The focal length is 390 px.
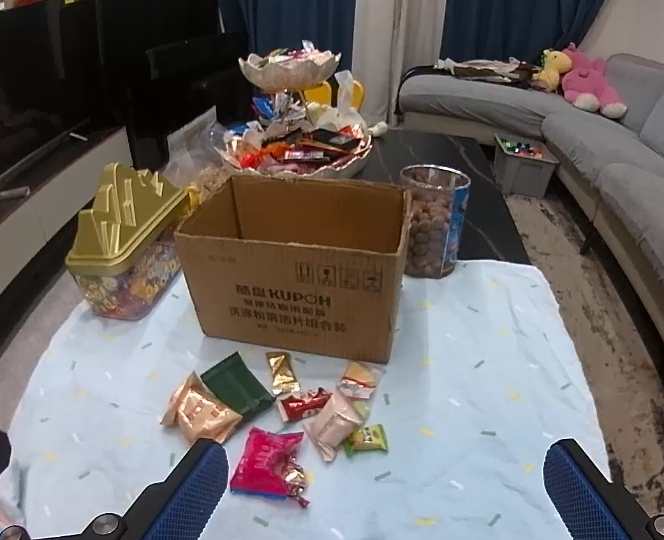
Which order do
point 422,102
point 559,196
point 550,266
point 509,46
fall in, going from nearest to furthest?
point 550,266 < point 559,196 < point 422,102 < point 509,46

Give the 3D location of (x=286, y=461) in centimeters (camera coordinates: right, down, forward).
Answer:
(-4.6, 17.2, 32.8)

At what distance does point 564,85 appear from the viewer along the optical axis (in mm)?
1973

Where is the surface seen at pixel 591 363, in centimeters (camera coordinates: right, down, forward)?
(71.4, 24.2, 89.3)

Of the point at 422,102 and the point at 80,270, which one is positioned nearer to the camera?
the point at 80,270

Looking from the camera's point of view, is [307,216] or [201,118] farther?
[201,118]

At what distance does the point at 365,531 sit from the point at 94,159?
68.34 inches

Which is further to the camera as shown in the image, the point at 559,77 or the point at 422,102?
the point at 559,77

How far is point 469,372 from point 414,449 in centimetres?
12.0

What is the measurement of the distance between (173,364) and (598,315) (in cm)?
120.6

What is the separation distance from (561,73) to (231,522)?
2.807 meters

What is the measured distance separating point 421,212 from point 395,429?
284 millimetres

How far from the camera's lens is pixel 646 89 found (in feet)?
5.057

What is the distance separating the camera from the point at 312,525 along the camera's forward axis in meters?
0.287

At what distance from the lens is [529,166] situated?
1615 mm

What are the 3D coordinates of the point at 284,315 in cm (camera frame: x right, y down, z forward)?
(-5.1, 4.7, 41.8)

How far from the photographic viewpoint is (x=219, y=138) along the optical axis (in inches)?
31.19

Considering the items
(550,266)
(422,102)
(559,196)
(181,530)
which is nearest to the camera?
(181,530)

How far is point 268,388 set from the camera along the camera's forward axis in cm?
41.2

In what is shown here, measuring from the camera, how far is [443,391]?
15.64 inches

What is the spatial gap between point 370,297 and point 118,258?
327mm

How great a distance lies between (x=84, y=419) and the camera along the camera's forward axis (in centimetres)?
37.7

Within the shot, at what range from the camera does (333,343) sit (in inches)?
16.86
